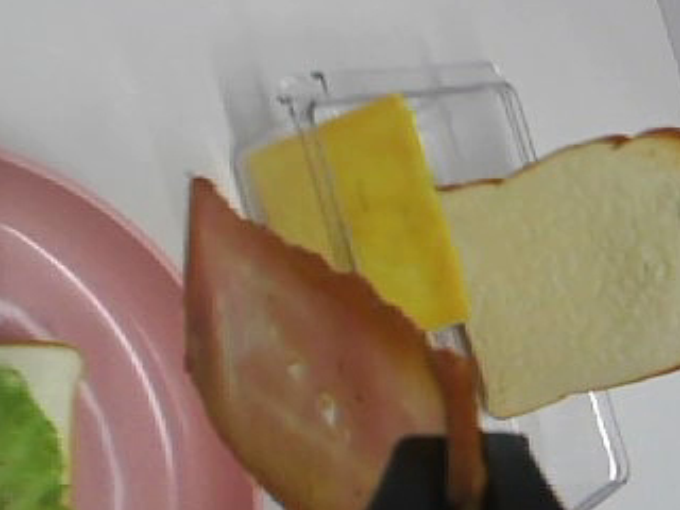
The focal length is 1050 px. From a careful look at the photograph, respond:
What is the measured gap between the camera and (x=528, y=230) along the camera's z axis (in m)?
0.436

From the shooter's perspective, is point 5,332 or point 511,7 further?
point 511,7

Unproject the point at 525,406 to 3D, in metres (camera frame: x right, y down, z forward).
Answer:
(0.080, 0.066, 0.449)

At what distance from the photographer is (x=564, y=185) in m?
0.427

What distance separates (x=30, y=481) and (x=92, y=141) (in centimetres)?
12.4

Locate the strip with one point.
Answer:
[296,368]

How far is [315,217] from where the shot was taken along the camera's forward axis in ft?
1.231

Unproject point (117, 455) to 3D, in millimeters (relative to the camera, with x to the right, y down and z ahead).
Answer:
(-68, 62, 335)

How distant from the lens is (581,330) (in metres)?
0.429

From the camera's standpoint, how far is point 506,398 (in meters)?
0.453

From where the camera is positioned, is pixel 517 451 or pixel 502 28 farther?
pixel 502 28

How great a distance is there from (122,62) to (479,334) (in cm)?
18.6

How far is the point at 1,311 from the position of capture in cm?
32.1

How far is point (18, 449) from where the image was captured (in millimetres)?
290

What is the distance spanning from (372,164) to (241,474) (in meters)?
0.109

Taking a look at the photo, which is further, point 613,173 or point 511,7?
point 511,7

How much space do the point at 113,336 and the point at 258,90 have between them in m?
0.132

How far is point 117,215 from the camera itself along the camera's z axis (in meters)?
0.323
